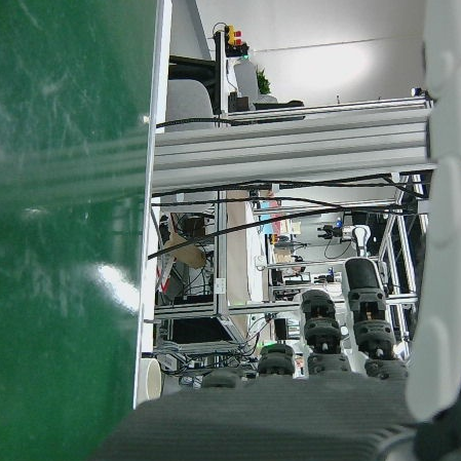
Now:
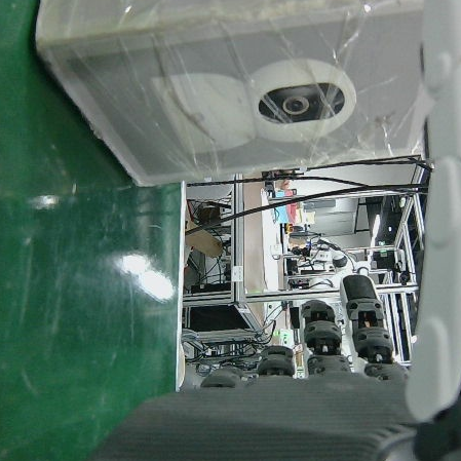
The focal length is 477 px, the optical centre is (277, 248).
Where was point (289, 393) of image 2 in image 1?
on the gripper
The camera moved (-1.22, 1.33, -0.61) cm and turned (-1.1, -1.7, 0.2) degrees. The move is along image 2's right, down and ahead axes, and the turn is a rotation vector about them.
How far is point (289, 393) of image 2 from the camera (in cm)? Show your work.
Same point in image 1: it moves with the camera, so can't triangulate
Depth by eye ~ 9.9 cm
